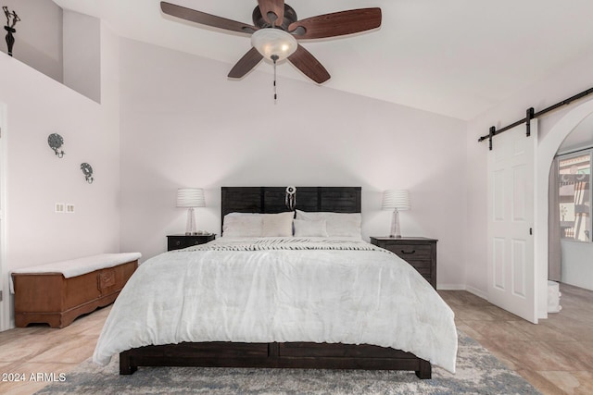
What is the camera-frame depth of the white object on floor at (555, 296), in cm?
347.7
